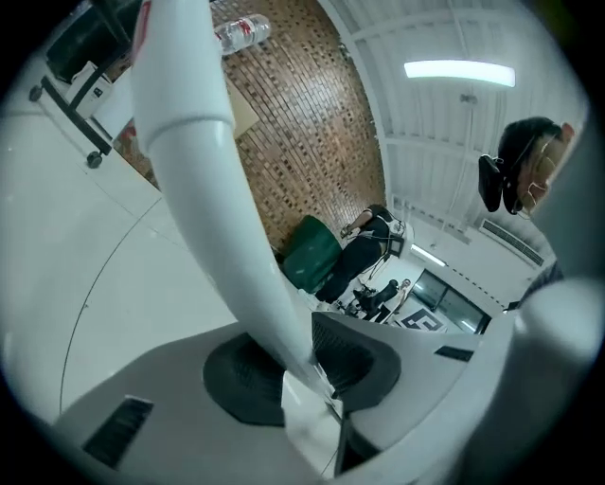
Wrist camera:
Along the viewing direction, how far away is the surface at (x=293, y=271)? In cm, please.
About 146.5 centimetres.

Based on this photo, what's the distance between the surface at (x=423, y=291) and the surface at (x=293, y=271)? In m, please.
Looks like 4.317 metres.

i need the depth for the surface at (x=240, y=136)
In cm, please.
I'd say 91.4 centimetres.

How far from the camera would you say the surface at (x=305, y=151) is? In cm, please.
128.4 centimetres from the camera.

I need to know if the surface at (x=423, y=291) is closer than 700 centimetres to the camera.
yes

